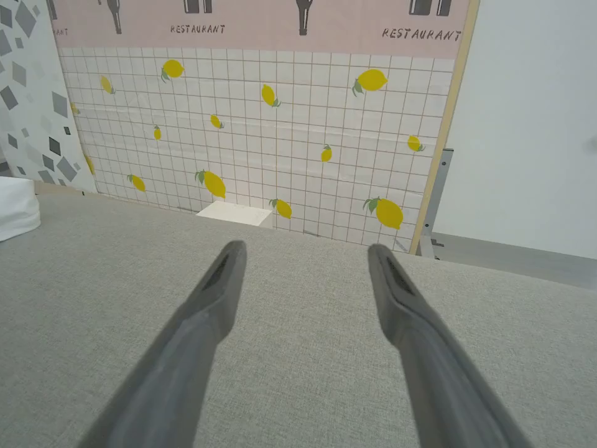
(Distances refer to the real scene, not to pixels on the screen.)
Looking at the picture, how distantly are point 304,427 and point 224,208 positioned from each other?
2.902 feet

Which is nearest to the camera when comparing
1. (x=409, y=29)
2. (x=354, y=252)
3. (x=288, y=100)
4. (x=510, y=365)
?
(x=510, y=365)

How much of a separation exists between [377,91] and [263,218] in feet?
1.608

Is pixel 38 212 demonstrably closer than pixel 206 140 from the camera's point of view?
Yes

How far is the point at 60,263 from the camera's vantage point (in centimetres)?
35.9

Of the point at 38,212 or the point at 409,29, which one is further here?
the point at 409,29

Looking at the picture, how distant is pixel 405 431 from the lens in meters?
0.210

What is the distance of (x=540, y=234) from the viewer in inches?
37.51

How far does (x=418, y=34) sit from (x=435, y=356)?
0.815 metres

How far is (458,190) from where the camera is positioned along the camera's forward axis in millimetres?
969

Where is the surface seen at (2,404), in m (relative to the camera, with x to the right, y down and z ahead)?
(-0.222, 0.135, 0.213)

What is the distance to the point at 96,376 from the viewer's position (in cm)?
23.4

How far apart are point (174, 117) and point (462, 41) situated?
83.2cm

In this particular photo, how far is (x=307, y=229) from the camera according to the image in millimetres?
1010

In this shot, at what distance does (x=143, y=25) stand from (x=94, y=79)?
0.937ft

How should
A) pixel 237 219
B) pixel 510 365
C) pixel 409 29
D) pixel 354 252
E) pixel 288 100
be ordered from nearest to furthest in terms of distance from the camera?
pixel 510 365 → pixel 354 252 → pixel 409 29 → pixel 288 100 → pixel 237 219

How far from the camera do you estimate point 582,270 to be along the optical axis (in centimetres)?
101.6

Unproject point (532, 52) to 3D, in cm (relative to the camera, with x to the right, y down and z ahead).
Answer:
(60.1, -44.0, 75.9)

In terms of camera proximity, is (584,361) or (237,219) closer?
(584,361)

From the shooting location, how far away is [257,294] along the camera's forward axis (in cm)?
32.3

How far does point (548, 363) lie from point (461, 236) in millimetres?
835

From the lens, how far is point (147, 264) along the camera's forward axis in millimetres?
363

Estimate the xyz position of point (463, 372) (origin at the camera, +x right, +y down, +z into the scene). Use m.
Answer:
(0.034, 0.031, 0.063)
